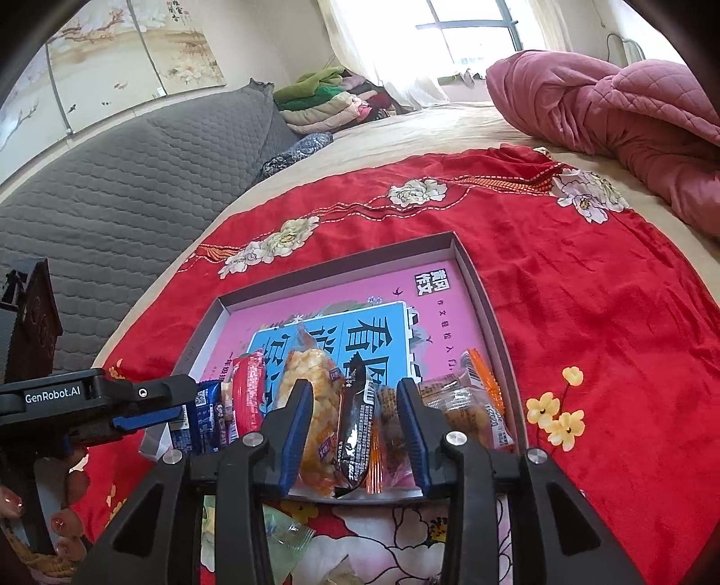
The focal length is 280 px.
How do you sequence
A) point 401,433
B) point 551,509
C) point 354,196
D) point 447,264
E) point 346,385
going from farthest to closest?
point 354,196
point 447,264
point 346,385
point 401,433
point 551,509

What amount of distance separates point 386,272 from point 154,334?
1.271 ft

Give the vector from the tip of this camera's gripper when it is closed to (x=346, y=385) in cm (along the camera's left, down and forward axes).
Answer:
(0.7, 0.5, 2.9)

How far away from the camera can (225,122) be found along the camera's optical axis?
3.186 feet

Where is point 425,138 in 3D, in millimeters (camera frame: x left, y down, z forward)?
(-202, -523, 683)

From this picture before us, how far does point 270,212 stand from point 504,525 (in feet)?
2.134

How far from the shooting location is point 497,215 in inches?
11.00

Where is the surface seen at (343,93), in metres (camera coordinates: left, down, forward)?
(0.092, -1.454, 1.389)

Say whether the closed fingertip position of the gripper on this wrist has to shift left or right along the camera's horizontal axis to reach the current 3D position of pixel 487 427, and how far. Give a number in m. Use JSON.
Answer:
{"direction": "right", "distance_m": 0.064}

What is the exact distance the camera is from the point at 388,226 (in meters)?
0.347

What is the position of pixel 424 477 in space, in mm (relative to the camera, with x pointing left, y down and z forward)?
(-19, 45, 66)

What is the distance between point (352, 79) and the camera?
63.23 inches

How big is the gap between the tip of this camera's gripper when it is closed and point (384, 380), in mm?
69

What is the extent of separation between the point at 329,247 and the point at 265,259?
0.420 ft

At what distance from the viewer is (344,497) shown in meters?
0.116

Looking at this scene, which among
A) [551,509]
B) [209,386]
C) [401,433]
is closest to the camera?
[551,509]

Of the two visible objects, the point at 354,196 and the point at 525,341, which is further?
the point at 354,196

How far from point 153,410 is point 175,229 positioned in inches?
33.33

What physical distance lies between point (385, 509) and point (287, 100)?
2.027m

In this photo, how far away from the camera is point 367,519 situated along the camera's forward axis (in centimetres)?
12.6

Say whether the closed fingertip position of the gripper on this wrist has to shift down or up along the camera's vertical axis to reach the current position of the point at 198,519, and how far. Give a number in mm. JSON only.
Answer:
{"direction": "down", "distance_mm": 24}

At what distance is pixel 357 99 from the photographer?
1.444m

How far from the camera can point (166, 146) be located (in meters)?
0.695

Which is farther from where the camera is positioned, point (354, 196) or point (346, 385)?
point (354, 196)

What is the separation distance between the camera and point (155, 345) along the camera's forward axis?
33.5cm

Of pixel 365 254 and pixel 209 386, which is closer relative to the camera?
pixel 209 386

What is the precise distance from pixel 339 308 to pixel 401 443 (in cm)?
16.5
